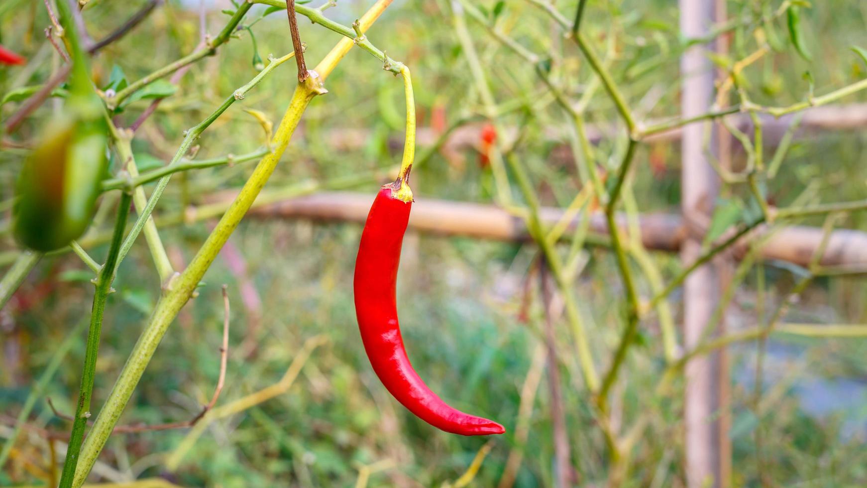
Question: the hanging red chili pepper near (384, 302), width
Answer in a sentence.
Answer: It measures about 1.4 cm.

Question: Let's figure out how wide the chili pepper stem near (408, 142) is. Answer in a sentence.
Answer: That'd be about 0.4 cm.

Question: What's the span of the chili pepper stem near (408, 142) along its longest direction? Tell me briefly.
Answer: around 4.4 cm

